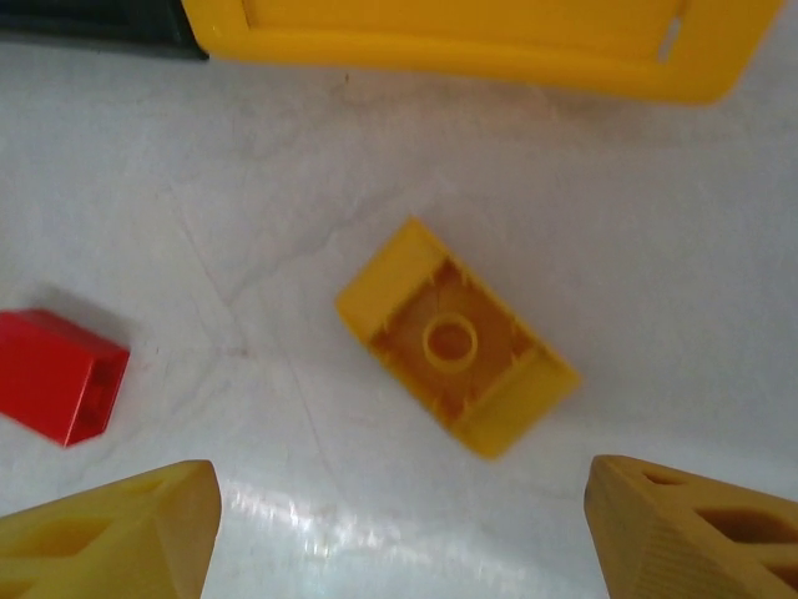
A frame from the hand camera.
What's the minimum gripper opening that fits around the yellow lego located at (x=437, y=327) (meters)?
0.030 meters
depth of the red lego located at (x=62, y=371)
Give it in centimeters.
14.9 centimeters
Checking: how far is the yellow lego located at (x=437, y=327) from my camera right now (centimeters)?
12.0 centimeters
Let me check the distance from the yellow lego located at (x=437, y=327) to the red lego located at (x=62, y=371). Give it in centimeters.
11.7 centimeters
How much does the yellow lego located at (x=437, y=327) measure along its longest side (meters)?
0.057 meters
